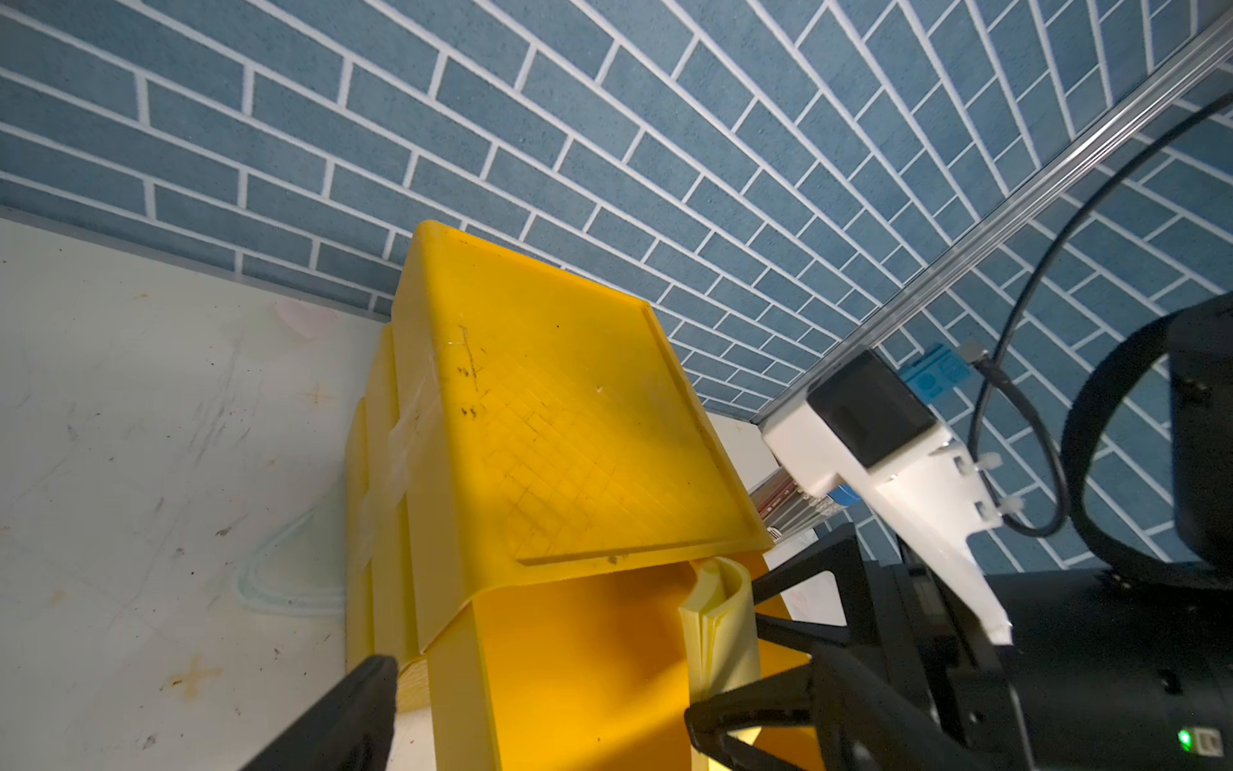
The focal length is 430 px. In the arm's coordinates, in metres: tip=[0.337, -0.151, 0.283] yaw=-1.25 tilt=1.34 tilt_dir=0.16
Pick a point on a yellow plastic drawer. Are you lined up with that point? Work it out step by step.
Yellow plastic drawer: pixel (562, 472)
Going straight down, the gripper lands at: (456, 743)
Offset right in the image ~ 0.014 m
Offset up in the image ~ 0.092 m
Image right, in the arm's axes = (cos(yaw), sin(yaw)) = (cos(-1.25), sin(-1.25)) = (0.315, -0.949)
Image up, in the arm's axes = (-sin(yaw), cos(yaw)) = (0.949, 0.315)
Move = offset right * image right + offset up * image up = 0.014 * (0.315, -0.949) + 0.092 * (0.949, 0.315) = (0.092, 0.016) m
New position = tip + move = (0.337, -0.151) + (0.092, 0.016) = (0.429, -0.135) m
Length of the move = sqrt(0.092**2 + 0.016**2) = 0.093 m
Lined up (within 0.02 m)? 0.093 >= 0.02, so no
